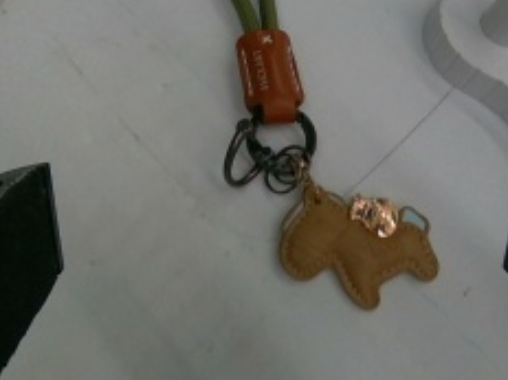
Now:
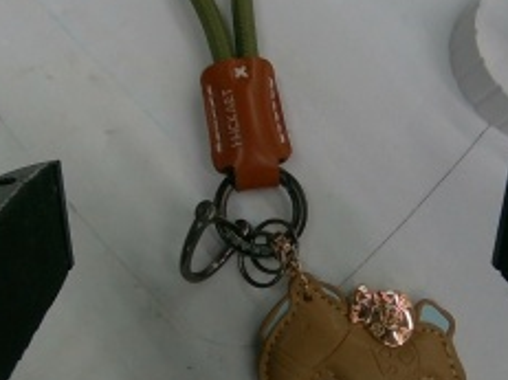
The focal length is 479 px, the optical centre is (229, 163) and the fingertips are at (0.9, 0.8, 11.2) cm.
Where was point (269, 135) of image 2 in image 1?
[287, 85]
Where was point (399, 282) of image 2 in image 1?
[387, 195]
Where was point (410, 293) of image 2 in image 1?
[395, 201]
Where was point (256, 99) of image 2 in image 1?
[277, 60]
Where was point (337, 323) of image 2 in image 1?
[340, 220]
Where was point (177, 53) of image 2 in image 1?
[215, 31]
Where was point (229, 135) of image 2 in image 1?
[259, 81]
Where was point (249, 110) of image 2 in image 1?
[272, 67]
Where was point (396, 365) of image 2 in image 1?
[385, 252]
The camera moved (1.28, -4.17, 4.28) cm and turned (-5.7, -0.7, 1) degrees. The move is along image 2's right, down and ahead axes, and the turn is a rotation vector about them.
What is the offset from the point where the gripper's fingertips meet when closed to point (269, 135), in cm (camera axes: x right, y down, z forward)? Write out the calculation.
Match in image 1: (287, 85)
Lens distortion: small
With the camera's turn undone = (287, 85) rotated by (5.7, 0.7, -1) degrees = (292, 34)
Parallax in y = 34 − 135 = -101 px
Pixels from centre = 34 − 163 = -129 px
Depth = (focal length × move down − pixels from centre × move ahead) / parallax = (479 × (-4.17) − (-129) × 4.28) / (-101) = (-1997.43 − (-552.12)) / (-101) = -1445.31 / (-101) = 14.3 cm
Right of the camera = (x − centre x) × depth / focal length = (269 − 229) × 14.3 / 479 = 1.2 cm
Down from the camera = (y − centre y) × depth / focal length = (135 − 163) × 14.3 / 479 = -0.8 cm
Offset = (right, down, depth) − fingertips = (1.2, -0.8, 14.3) − (0.9, 0.8, 11.2) = (0.3, -1.6, 3.1) cm
Between the fingers? no
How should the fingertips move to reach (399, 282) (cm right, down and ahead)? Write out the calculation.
Match in image 1: (387, 195)
Lens distortion: small
With the camera's turn undone = (387, 195) rotated by (5.7, 0.7, -1) degrees = (393, 145)
Parallax in y = 145 − 282 = -137 px
Pixels from centre = 145 − 163 = -18 px
Depth = (focal length × move down − pixels from centre × move ahead) / parallax = (479 × (-4.17) − (-18) × 4.28) / (-137) = (-1997.43 − (-77.04)) / (-137) = -1920.39 / (-137) = 14.0 cm
Right of the camera = (x − centre x) × depth / focal length = (399 − 229) × 14.0 / 479 = 5.0 cm
Down from the camera = (y − centre y) × depth / focal length = (282 − 163) × 14.0 / 479 = 3.5 cm
Offset = (right, down, depth) − fingertips = (5.0, 3.5, 14.0) − (0.9, 0.8, 11.2) = (4.1, 2.7, 2.8) cm
Between the fingers? no
